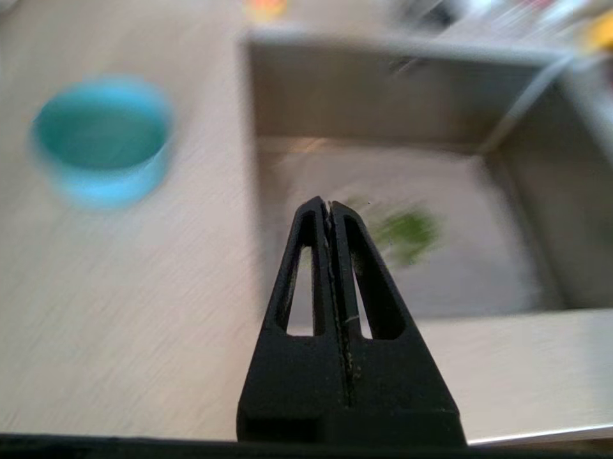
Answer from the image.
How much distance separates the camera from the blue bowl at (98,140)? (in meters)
About 0.386 meters from the camera.
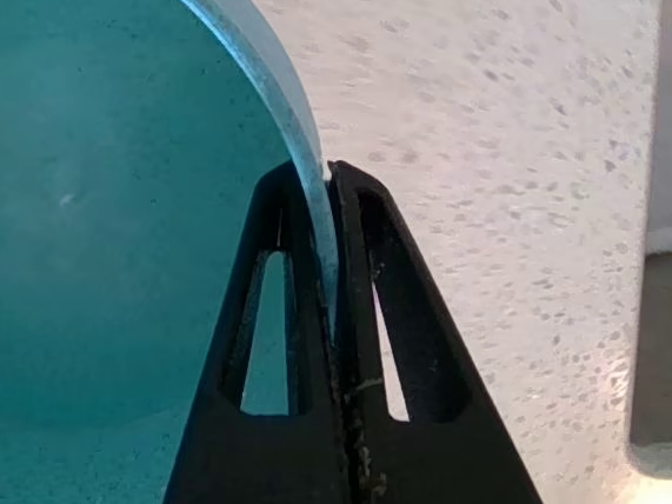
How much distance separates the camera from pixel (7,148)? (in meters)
About 0.152 meters from the camera.
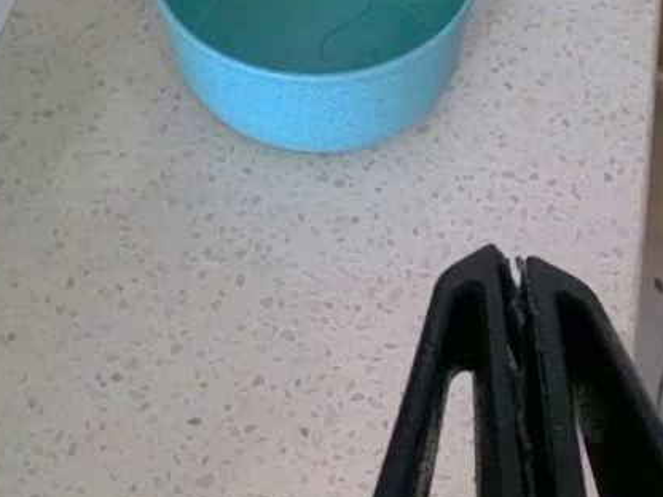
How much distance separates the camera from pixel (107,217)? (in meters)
About 0.364 meters from the camera.
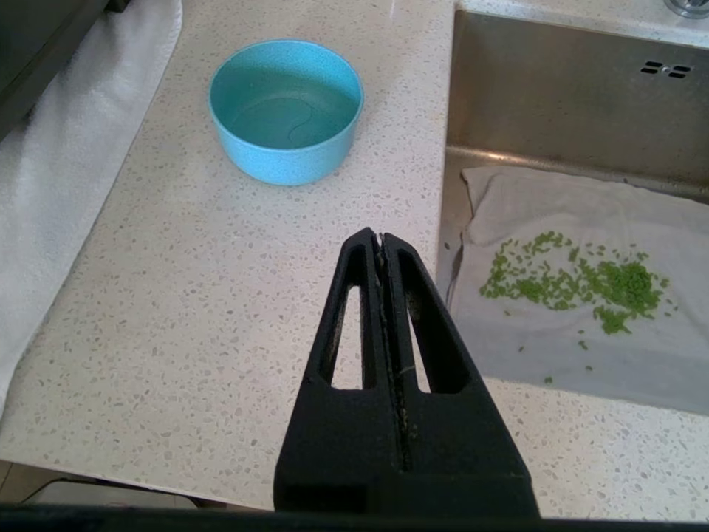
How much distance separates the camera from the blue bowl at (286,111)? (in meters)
About 0.389 meters from the camera.
